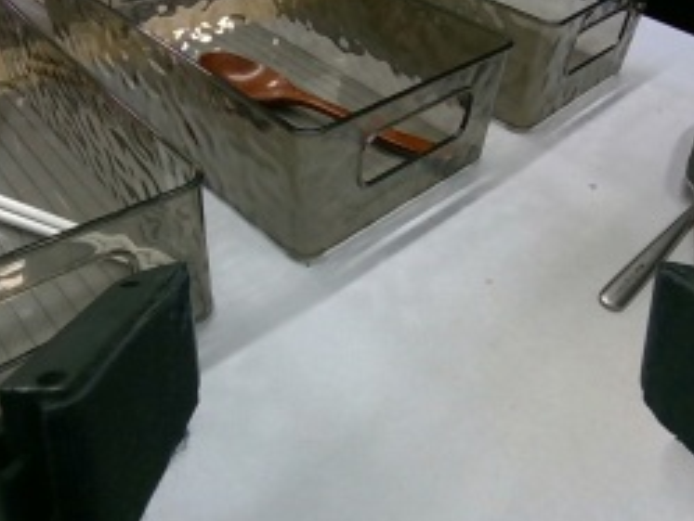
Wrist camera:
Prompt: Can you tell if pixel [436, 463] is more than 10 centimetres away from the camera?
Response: Yes.

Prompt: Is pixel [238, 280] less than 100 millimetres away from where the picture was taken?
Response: No.

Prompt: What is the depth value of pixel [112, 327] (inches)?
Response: Approximately 3.0 inches.

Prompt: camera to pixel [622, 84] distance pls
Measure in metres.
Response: Approximately 0.456 metres.

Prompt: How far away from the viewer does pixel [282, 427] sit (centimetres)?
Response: Approximately 23.8 centimetres.

